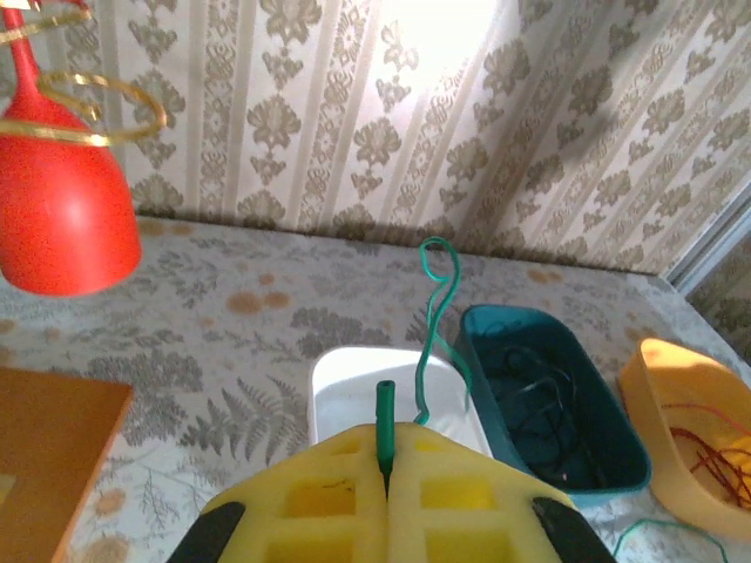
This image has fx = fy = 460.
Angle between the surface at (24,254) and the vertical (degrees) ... 3°
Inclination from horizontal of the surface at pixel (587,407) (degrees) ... 81°
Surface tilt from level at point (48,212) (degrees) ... 77°
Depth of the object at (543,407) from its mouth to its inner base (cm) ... 6.3 cm
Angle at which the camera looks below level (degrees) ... 38°
